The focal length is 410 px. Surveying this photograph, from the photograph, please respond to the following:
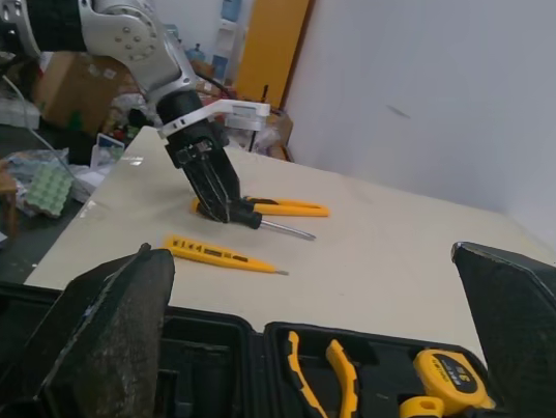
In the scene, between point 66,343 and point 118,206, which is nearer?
point 66,343

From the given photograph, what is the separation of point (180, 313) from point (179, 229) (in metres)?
0.169

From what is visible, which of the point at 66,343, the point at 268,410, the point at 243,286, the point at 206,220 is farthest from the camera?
the point at 206,220

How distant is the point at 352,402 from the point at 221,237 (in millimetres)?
247

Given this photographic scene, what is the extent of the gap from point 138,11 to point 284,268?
28.3 cm

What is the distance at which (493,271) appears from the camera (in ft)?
0.268

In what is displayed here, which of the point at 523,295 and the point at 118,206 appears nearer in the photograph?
the point at 523,295

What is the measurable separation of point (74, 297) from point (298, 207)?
0.509 metres

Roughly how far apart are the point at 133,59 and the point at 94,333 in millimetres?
387

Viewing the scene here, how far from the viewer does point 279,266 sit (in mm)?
441

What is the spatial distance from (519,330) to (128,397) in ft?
0.231

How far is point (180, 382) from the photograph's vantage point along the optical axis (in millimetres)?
243

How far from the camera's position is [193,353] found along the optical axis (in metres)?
0.273

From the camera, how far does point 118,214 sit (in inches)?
17.22

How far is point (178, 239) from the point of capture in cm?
40.4

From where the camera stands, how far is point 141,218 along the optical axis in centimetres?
44.3

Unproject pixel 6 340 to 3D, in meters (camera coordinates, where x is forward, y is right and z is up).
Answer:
(0.238, -0.158, -0.077)

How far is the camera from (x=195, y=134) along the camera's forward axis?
1.400ft

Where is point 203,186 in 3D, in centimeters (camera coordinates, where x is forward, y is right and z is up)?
(45.5, -8.2, 2.5)

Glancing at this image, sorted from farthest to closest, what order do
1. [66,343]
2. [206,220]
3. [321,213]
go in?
[321,213] > [206,220] > [66,343]

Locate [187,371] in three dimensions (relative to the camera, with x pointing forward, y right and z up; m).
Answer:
(0.251, -0.056, -0.101)

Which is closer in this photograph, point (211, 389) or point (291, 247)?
point (211, 389)

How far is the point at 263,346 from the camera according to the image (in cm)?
28.2
